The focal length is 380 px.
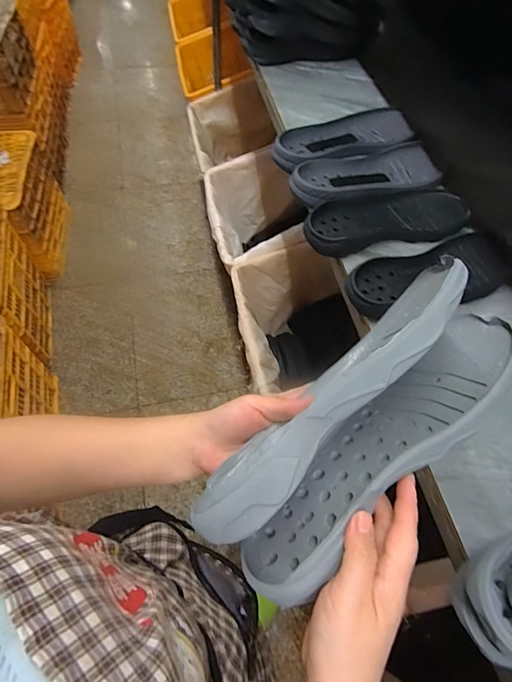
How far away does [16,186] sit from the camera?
57.26 inches

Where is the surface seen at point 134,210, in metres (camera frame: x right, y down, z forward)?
(-0.625, -0.671, 1.961)

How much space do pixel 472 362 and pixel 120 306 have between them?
5.201 ft

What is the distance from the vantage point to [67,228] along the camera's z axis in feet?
6.12

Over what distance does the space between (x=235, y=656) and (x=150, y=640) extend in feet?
0.75

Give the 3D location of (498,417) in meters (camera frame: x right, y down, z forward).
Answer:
(0.304, 0.096, 0.481)

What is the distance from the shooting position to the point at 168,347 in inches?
61.54

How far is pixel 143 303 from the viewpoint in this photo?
1.70m

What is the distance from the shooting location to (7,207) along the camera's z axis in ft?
4.50

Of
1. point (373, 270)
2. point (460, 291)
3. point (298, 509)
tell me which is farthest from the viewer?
point (373, 270)

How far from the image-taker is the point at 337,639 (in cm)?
22.8

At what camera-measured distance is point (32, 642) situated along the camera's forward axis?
18.4 cm

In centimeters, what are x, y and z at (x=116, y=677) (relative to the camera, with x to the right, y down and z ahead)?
(-7.0, 17.0, 19.3)

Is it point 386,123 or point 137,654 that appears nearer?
point 137,654

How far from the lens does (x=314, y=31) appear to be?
33.30 inches

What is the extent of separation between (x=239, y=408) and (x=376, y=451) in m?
0.12

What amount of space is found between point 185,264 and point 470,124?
128.5 cm

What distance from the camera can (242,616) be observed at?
48.7 centimetres

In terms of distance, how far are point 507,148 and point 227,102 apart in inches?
49.91

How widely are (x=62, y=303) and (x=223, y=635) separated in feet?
5.13

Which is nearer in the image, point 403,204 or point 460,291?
point 460,291

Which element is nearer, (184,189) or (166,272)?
(166,272)

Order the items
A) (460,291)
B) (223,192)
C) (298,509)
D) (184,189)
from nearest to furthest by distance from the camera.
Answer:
(460,291) < (298,509) < (223,192) < (184,189)
